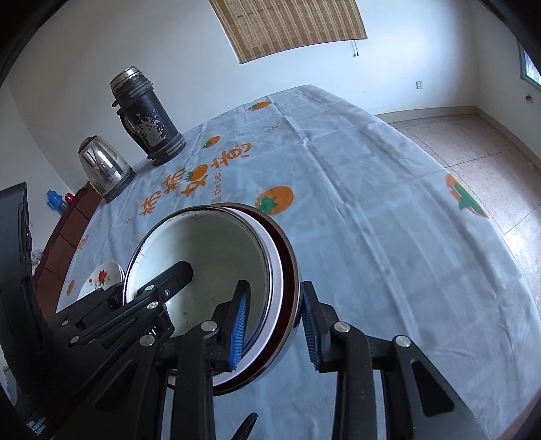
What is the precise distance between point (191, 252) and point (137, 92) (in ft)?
1.792

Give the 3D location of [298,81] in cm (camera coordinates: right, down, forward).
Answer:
(21.9, -131.1, 143.6)

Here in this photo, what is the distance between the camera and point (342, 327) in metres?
0.074

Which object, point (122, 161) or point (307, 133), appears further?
point (122, 161)

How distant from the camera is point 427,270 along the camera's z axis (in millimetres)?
151

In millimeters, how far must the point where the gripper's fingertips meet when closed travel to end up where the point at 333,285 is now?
74

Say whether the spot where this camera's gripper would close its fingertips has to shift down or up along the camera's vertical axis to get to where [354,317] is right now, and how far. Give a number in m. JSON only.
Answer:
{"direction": "down", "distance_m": 0.034}

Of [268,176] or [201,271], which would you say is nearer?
[201,271]

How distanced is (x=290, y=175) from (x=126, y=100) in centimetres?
51.1

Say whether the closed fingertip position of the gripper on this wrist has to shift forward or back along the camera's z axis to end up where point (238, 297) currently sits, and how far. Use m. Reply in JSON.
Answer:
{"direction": "back", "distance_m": 0.034}

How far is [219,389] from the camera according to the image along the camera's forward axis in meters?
0.075

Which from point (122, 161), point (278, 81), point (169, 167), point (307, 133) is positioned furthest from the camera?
point (278, 81)

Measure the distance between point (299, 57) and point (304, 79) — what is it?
0.717ft

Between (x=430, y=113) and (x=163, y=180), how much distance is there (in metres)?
2.748

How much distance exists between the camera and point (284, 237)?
0.370 feet

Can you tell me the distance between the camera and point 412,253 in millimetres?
167

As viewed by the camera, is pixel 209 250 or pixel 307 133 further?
pixel 307 133

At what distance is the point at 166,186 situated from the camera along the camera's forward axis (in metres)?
0.423

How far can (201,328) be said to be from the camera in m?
0.074

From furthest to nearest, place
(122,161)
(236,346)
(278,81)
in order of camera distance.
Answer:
1. (278,81)
2. (122,161)
3. (236,346)

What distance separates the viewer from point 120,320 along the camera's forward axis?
8.2 centimetres

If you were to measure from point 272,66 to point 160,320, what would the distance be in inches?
74.27

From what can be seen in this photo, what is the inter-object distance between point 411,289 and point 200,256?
0.587ft

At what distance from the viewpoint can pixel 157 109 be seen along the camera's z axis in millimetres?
448

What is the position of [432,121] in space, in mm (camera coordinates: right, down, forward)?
(1831, -1275, 1590)

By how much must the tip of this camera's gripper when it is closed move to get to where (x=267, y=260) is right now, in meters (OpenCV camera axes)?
(-0.004, -0.023, -0.028)

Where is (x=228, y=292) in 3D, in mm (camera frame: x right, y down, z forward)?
(-31, 42, 140)
